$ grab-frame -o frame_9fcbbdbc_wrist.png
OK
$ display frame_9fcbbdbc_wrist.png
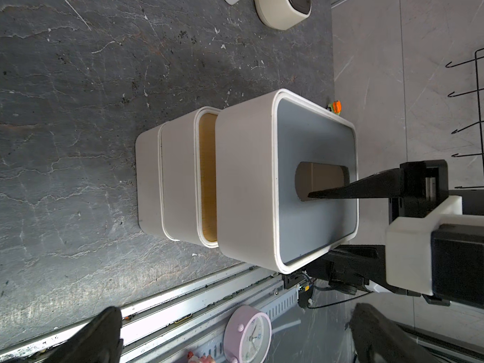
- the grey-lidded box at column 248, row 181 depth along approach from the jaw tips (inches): 3.4
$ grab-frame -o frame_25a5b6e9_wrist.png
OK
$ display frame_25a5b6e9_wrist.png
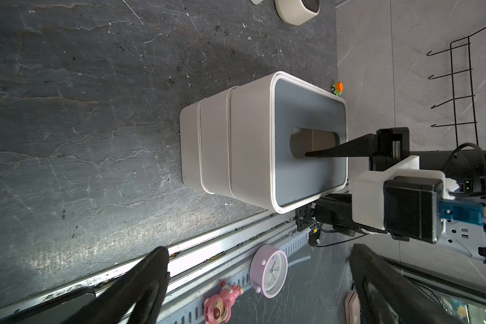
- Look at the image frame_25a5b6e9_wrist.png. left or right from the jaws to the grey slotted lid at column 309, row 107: right
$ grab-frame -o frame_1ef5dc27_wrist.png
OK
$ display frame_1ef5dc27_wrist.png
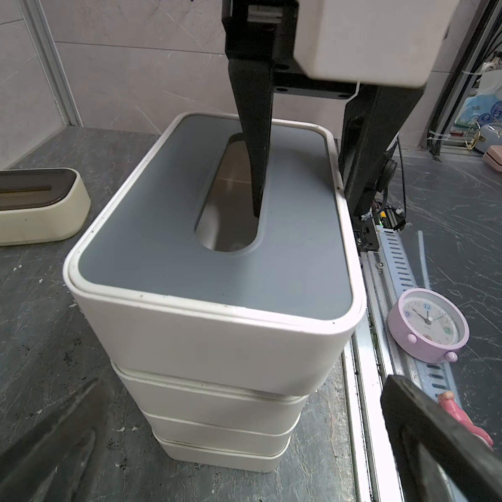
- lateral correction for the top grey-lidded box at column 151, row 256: left
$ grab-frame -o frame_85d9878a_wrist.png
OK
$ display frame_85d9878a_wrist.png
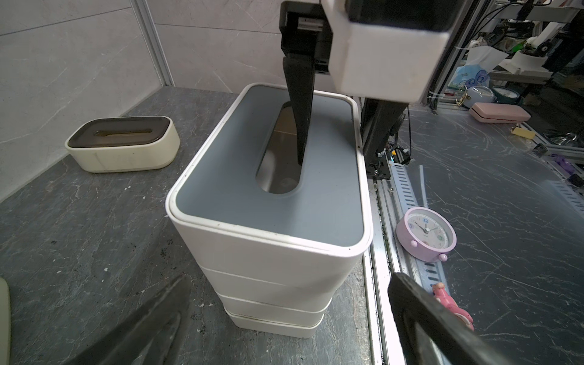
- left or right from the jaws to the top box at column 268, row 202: left
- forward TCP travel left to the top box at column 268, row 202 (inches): 1.5
